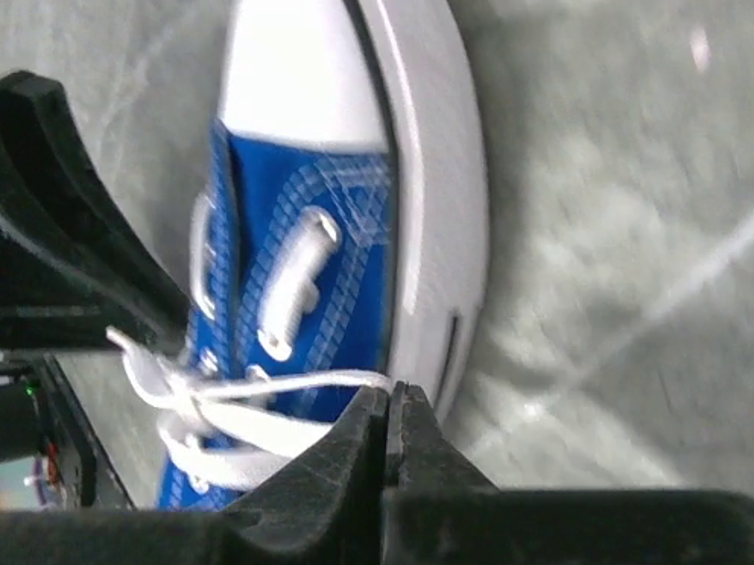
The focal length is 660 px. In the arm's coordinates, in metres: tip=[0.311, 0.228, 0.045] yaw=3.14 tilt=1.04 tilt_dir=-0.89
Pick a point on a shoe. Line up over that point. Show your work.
Shoe: at (297, 211)
Going straight down, the gripper lands at: (506, 371)
Error right in the image ≈ -0.031 m
Error up in the image ≈ 0.042 m
Image right, in the arm's axes = (cos(yaw), sin(yaw)) = (cos(3.14), sin(3.14)) = (-1.000, 0.002)
Image up, in the arm's axes = (-sin(yaw), cos(yaw)) = (-0.002, -1.000)
Move = error right · image right + error up · image up = -0.031 · (-1.000, 0.002) + 0.042 · (-0.002, -1.000) = (0.031, -0.042) m
New position = tip + move = (0.311, 0.228) + (0.031, -0.042) = (0.342, 0.186) m
Length of the move = √(0.031² + (-0.042)²) = 0.052 m
Lined up before the move (within 0.02 m)? 0.052 ≥ 0.02, so no
